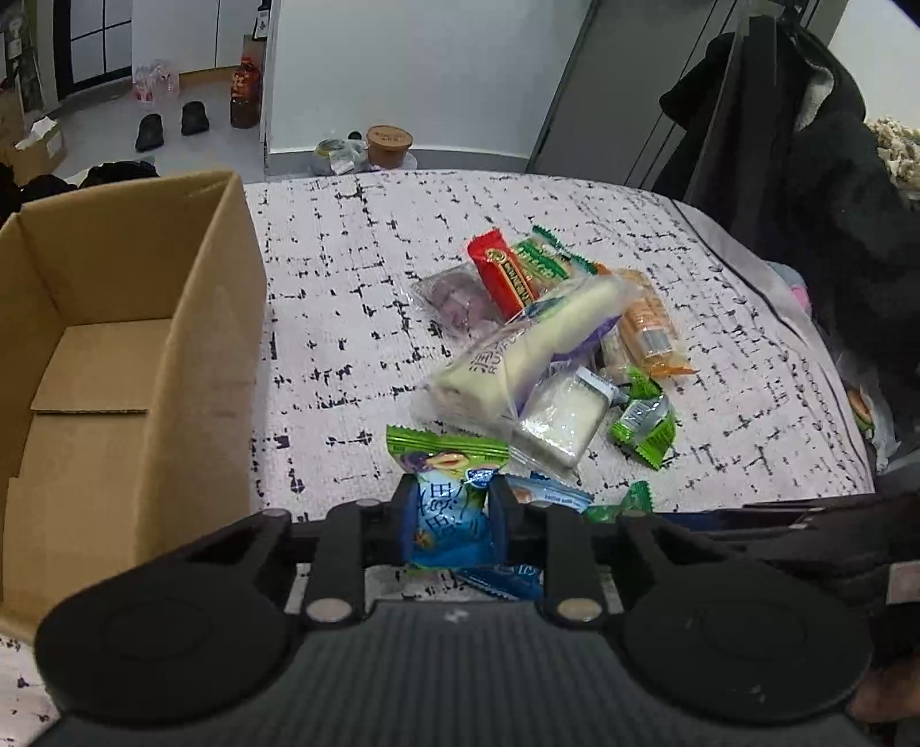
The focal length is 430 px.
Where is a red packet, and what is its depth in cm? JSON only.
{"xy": [506, 284], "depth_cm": 25.2}
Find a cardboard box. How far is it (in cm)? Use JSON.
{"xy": [132, 289], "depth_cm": 19.7}
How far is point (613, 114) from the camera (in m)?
1.032
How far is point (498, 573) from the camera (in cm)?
17.6
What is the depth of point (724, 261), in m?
0.425
